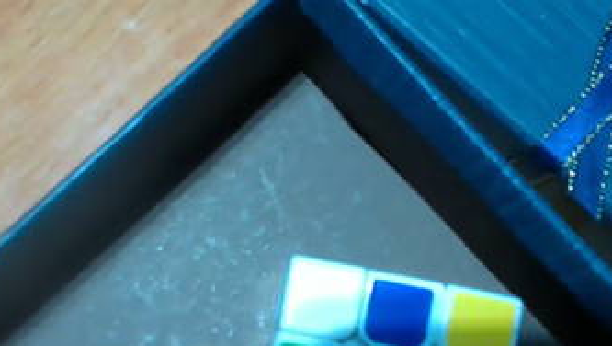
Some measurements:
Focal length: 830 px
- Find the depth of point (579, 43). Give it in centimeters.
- 24 centimeters.
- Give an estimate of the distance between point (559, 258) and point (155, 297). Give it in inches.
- 5 inches.
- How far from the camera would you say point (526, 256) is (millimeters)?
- 210 millimeters.
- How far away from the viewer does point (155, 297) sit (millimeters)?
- 247 millimeters.
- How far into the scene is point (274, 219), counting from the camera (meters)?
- 0.25 meters.
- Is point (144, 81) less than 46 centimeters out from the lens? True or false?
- True.
